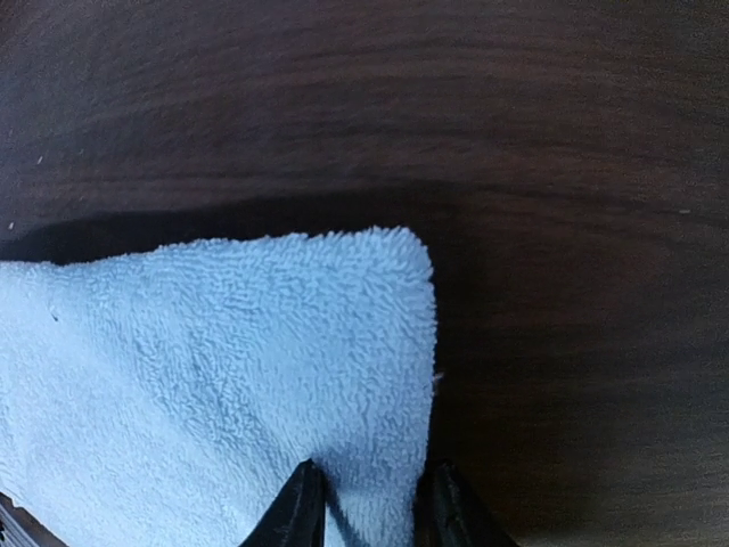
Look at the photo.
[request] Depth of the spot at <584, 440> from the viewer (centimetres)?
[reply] 8.2cm.
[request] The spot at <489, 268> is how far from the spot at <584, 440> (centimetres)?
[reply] 5.2cm.
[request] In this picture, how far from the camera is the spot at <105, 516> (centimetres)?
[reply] 12.3cm.
